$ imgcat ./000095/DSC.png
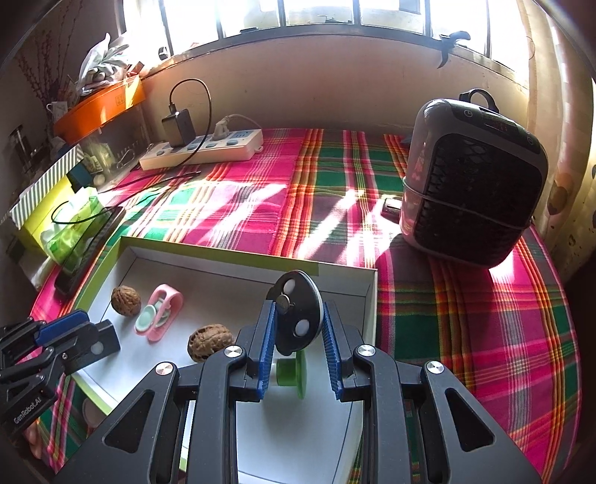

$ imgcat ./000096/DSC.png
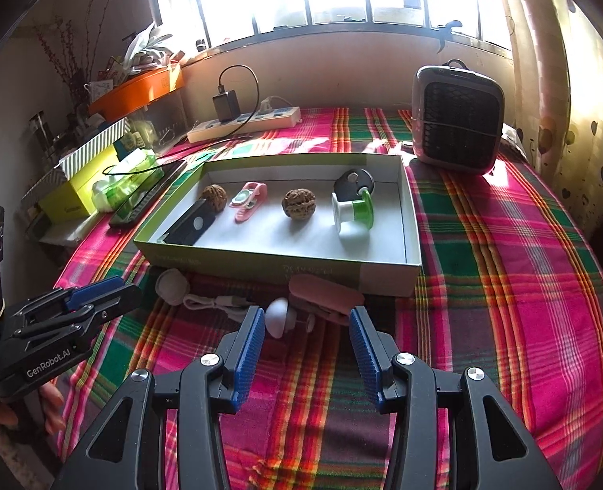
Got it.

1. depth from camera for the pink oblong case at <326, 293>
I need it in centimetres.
about 15cm
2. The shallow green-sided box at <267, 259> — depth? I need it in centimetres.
about 16cm
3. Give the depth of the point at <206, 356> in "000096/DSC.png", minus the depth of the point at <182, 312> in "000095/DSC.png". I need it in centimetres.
-9cm
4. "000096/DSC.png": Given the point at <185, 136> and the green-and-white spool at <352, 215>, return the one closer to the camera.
the green-and-white spool at <352, 215>
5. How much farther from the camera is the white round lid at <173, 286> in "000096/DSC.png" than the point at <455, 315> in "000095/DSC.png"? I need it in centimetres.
3cm
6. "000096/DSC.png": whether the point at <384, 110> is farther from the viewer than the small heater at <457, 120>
yep
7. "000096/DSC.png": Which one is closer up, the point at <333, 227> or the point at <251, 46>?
the point at <333, 227>
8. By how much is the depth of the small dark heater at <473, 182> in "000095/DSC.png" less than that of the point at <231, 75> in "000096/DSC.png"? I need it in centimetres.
40cm
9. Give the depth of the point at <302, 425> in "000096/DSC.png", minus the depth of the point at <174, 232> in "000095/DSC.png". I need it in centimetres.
-12cm
